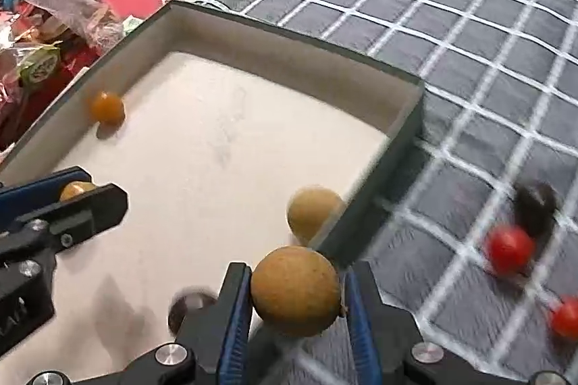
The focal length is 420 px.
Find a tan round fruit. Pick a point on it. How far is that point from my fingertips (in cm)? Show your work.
Where the fingertips would meet: at (300, 286), depth ≈ 12.9 cm
Tan round fruit: at (293, 284), depth ≈ 10.6 cm
Ahead = object depth - fingertip depth = 10.6 - 12.9 = -2.3 cm
Right of the fingertips ≈ -0.2 cm
Down from the fingertips ≈ -0.7 cm
Total distance = sqrt(ahead^2 + right^2 + down^2) = sqrt((-2.3)^2 + (-0.2)^2 + (-0.7)^2) = 2.4 cm
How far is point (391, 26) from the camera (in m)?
0.283
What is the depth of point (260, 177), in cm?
22.8
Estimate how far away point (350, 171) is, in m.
0.220
